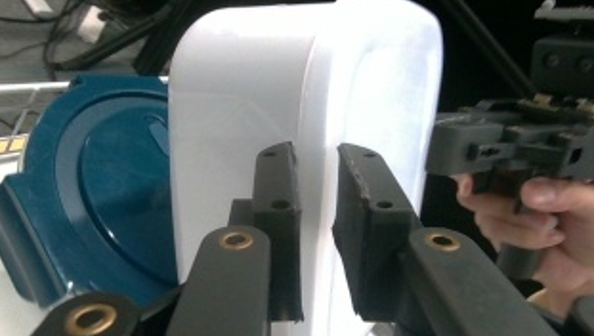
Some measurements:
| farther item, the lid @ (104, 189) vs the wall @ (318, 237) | The lid. |
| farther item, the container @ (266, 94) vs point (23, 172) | Point (23, 172). |
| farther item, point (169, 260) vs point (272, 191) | Point (169, 260). |
